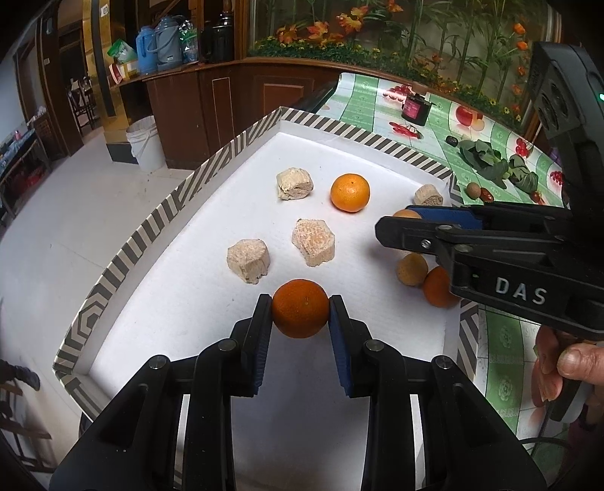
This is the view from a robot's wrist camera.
Estimate how far from the lens the surface at (209, 59) is. Give it in mm. 902
What distance separates the surface at (231, 251) from the camera, in mm? 144
whether the surface at (310, 162) is farther from the viewer than the surface at (379, 68) No
Camera-to-surface at (220, 86) range, in mm? 1032
Where along the depth axis is the surface at (299, 367), counting from the camera, in mm? 124
